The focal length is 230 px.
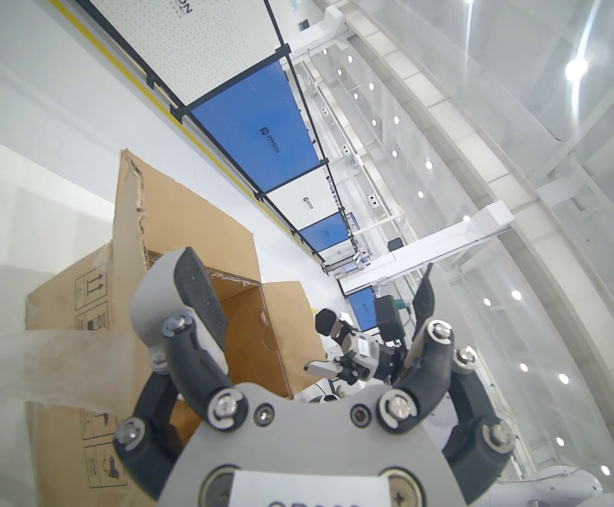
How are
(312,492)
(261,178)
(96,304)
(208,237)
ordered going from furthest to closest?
(261,178) → (208,237) → (96,304) → (312,492)

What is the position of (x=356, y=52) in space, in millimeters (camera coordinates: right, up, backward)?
(1182, 5650, -6165)

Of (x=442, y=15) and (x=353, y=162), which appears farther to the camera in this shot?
(x=353, y=162)

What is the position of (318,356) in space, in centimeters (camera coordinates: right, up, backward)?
(1.1, -23.0, -51.2)

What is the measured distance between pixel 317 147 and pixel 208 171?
4.604 feet

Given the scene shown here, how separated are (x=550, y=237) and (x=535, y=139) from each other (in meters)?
1.879

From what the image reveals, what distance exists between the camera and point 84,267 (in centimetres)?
21.9

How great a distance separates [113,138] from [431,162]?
642.6 centimetres

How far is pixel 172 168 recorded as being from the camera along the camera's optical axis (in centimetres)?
169.9

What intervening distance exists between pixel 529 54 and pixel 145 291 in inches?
231.72

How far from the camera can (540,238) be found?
4.129 metres

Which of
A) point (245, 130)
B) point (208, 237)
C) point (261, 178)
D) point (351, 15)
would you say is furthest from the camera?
point (351, 15)

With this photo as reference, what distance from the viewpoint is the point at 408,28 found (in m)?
4.917

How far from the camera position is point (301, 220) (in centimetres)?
414.4

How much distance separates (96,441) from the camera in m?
0.168

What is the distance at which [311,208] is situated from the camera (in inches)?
155.25

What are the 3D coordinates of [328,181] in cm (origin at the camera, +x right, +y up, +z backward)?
(23.1, 110.6, -350.6)

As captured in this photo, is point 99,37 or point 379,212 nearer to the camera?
point 99,37

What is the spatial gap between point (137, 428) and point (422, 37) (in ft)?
23.615

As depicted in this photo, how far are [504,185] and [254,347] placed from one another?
589.9cm

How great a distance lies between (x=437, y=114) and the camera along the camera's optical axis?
16.467 ft

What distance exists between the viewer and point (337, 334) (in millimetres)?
407

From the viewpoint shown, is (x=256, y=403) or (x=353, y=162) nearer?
(x=256, y=403)
